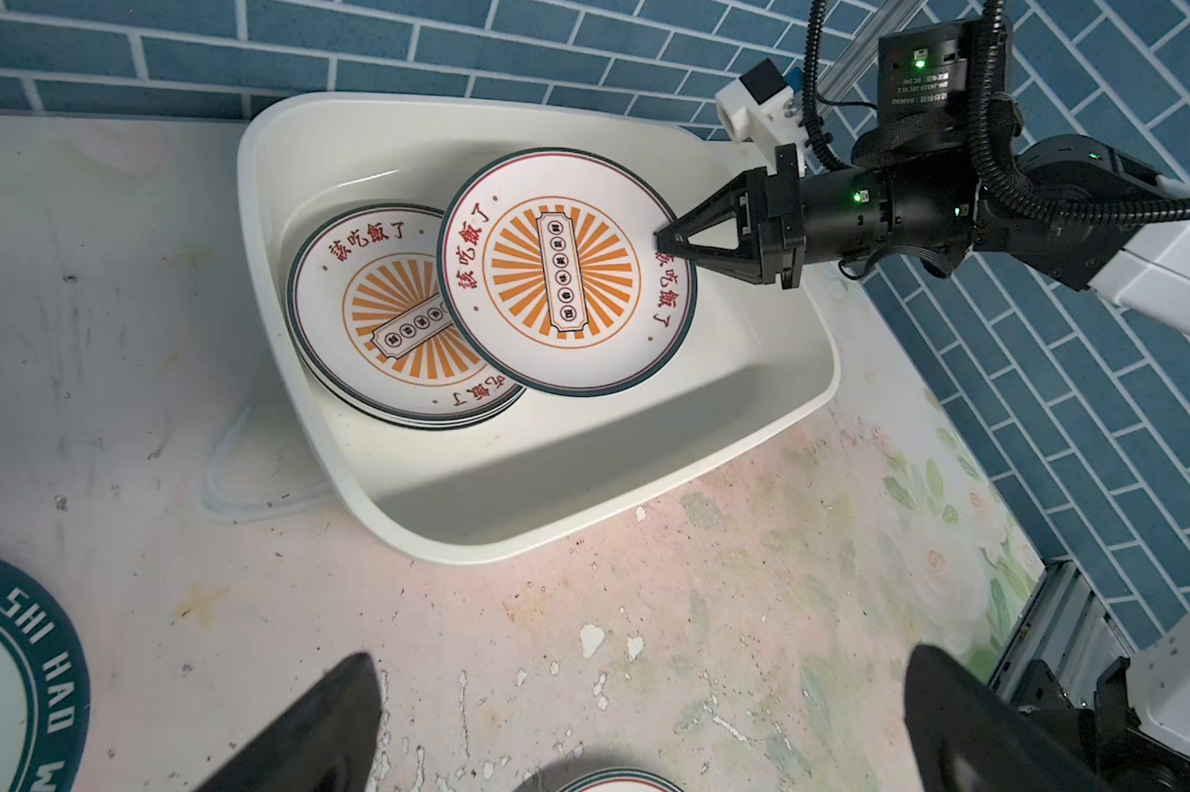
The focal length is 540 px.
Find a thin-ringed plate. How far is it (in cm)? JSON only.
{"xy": [572, 303], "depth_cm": 36.6}
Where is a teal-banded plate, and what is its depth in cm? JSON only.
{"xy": [8, 715], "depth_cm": 23.6}
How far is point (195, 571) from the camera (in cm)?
29.4
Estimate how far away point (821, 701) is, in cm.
44.9
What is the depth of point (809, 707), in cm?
44.2
